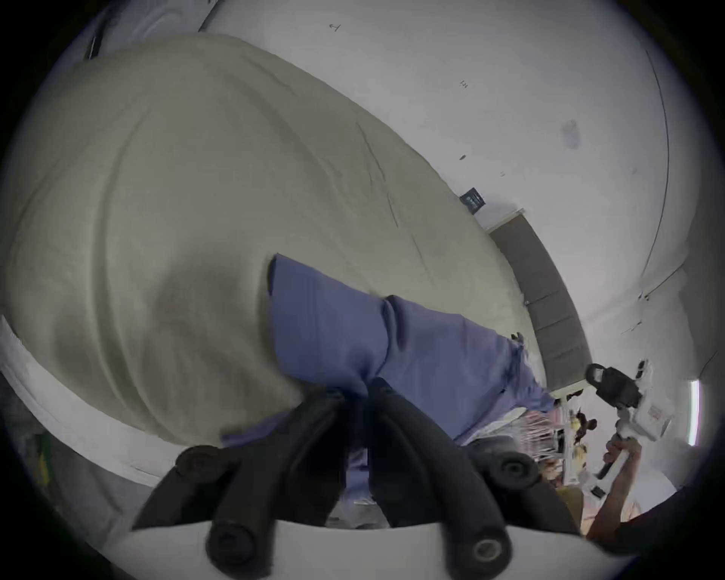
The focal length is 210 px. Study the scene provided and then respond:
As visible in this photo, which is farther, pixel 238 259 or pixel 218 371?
pixel 238 259

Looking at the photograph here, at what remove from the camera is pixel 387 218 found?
282 mm

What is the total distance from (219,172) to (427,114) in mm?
1125

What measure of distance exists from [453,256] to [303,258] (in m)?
0.355

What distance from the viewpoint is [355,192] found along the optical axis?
258mm

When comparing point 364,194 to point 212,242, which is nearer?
point 212,242

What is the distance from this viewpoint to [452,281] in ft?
1.152

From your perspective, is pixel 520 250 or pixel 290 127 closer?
pixel 290 127

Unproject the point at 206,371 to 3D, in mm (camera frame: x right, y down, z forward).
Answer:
(-77, 40, 82)

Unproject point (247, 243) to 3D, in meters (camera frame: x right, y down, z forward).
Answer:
(-0.079, -0.033, 0.131)

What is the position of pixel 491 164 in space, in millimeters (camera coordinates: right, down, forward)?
(772, -759, 990)

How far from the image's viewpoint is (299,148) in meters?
0.219

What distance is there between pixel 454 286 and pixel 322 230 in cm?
25.4

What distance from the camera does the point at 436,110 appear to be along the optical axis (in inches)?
30.56

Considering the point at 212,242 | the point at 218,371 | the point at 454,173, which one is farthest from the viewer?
the point at 454,173

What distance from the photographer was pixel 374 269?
0.212 m

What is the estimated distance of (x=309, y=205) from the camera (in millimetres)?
189

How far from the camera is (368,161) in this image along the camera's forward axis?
0.350 meters

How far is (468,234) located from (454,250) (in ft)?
0.994

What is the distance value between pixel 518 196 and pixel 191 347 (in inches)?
67.45

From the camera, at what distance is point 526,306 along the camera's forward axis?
93.8 cm

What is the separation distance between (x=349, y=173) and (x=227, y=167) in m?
0.175

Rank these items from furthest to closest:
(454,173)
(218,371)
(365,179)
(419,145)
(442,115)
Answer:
(454,173) > (419,145) > (442,115) > (365,179) > (218,371)
